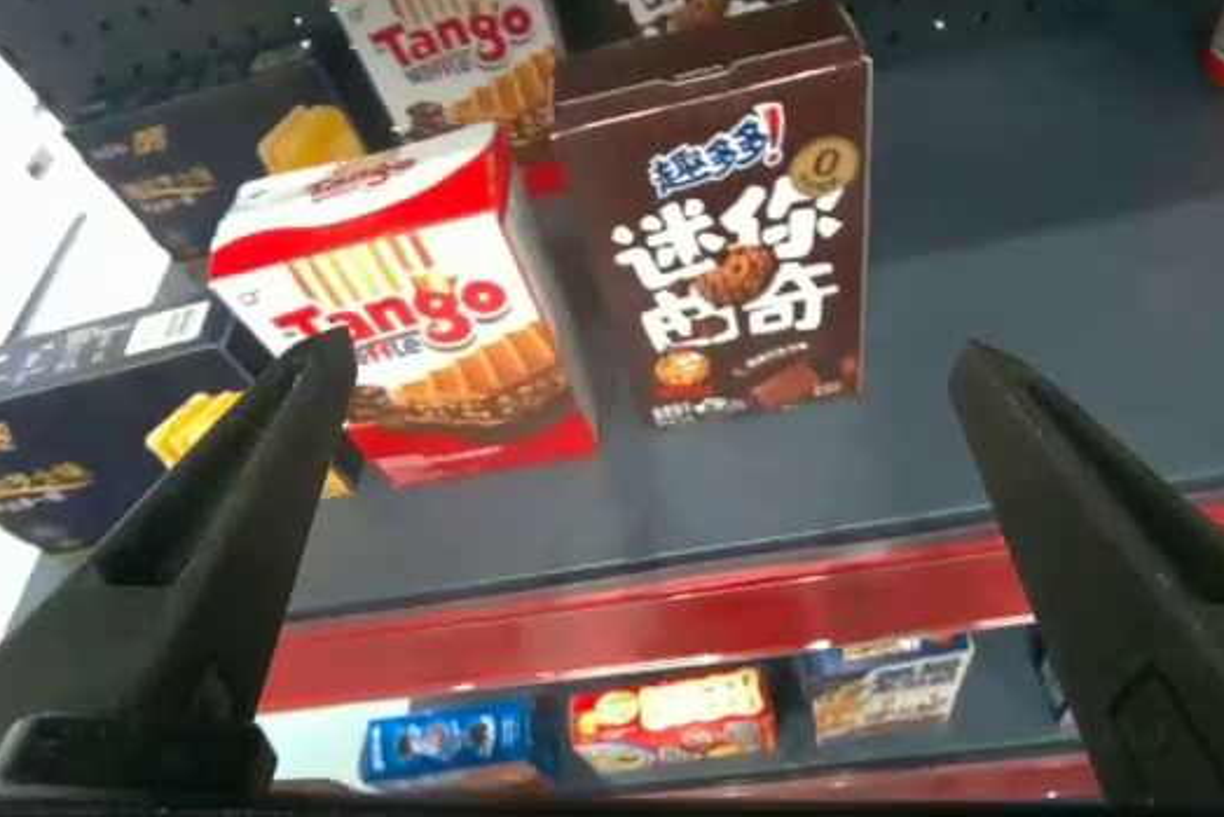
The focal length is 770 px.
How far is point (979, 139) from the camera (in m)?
0.387
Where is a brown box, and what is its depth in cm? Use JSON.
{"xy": [714, 115], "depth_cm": 21.5}
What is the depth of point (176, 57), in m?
0.407
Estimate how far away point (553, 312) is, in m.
0.274
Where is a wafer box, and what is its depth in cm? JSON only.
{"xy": [382, 244], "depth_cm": 23.1}
